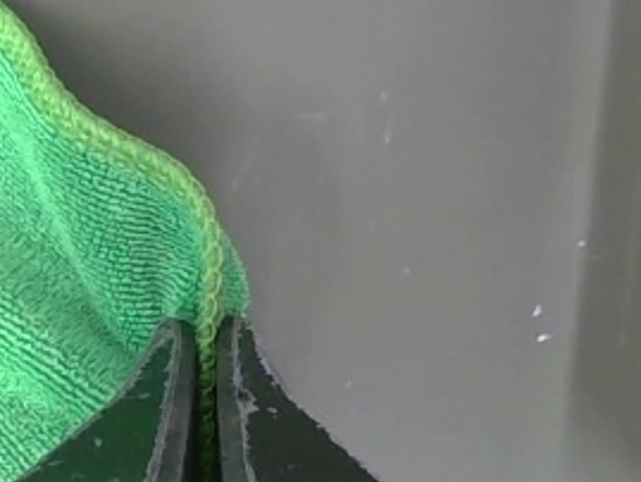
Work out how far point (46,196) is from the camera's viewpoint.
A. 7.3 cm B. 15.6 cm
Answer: B
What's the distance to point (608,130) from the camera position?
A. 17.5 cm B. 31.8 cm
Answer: A
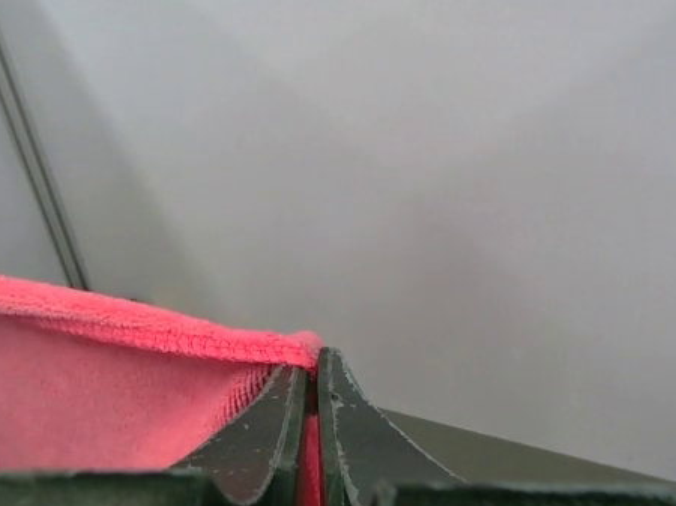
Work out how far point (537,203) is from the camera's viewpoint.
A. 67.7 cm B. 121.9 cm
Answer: A
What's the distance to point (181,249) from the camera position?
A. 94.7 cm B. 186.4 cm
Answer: A
